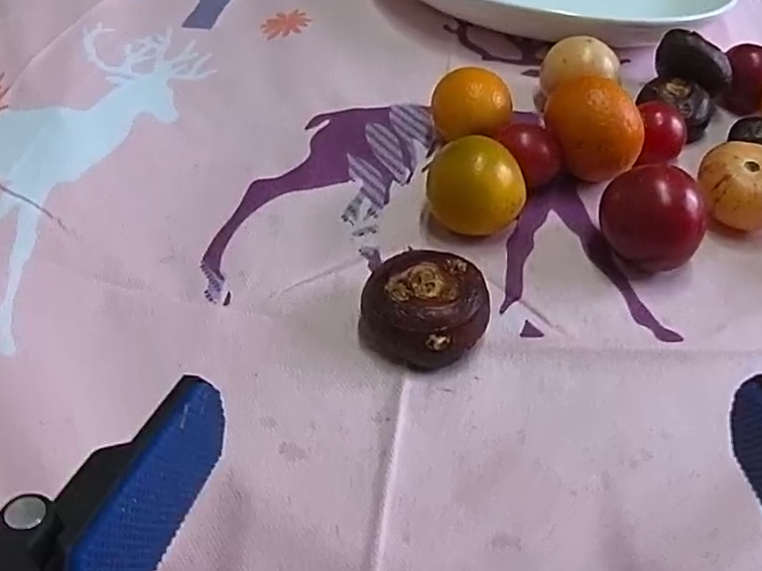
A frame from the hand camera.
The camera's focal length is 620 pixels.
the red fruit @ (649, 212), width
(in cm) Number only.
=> 4.0
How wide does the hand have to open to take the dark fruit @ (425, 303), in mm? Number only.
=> 41
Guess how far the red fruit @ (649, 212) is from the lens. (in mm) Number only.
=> 217
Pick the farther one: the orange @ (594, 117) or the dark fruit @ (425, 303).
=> orange
